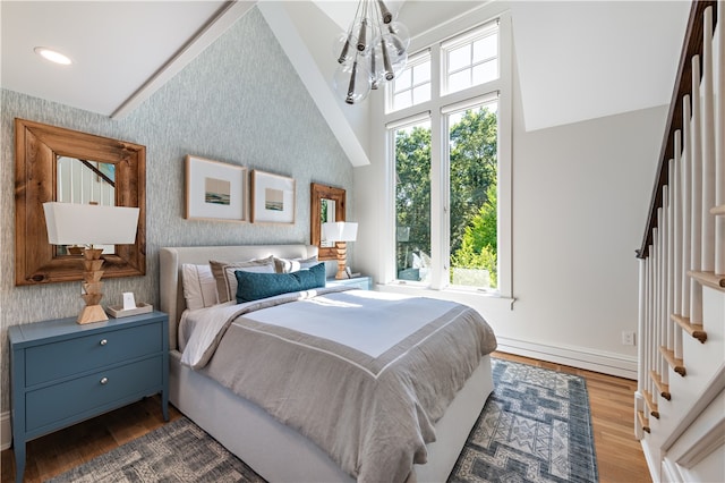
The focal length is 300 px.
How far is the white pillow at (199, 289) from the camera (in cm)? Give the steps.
Edge pixels: (199, 264), (199, 309)
Real size: about 34.8 cm
Size in pixels = 309 - 264 = 45 px
Depth = focal length * real size / size in pixels = 300 * 34.8 / 45 = 232.0 cm
